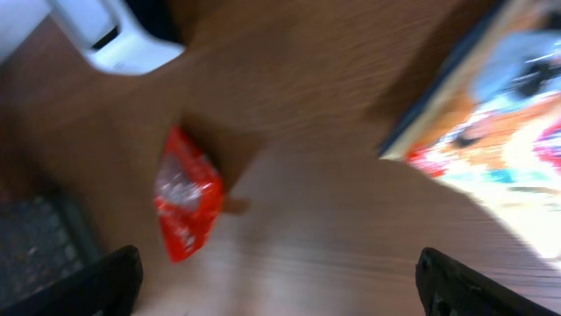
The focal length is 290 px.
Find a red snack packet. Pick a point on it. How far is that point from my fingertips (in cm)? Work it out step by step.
Where the fingertips would meet: at (277, 261), depth ≈ 9.5 cm
Red snack packet: at (189, 193), depth ≈ 33.4 cm
Forward = object depth − fingertip depth = 33.4 − 9.5 = 23.9 cm
Right of the fingertips ≈ -10.3 cm
Down from the fingertips ≈ 0.8 cm
Distance = √(forward² + right² + down²) = √(23.9² + (-10.3)² + 0.8²) = 26.0 cm
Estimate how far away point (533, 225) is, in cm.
18.8
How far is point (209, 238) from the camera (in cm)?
40.8
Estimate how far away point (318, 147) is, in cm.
27.5
